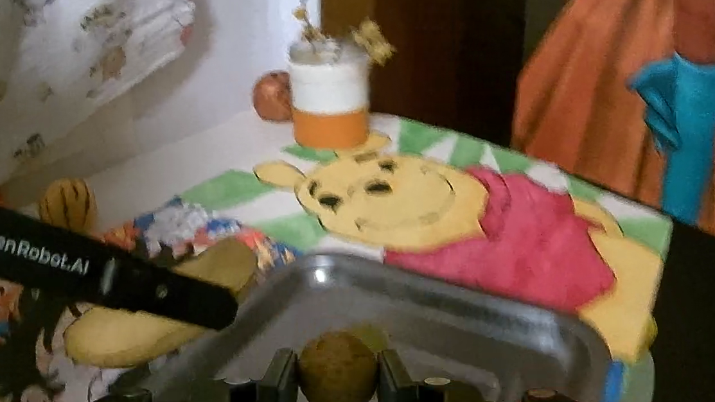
How does the brown fruit at (336, 365) compare with the orange-and-white jar in distance from the camera? Answer closer or farther. Answer: closer
quick one: in the image, would the orange-and-white jar go down or up to get to the brown fruit at (336, 365)? Answer: down
Quick check: is the orange-and-white jar less than 4 centimetres wide? Write 1 for yes and 0 for no. Answer: 0
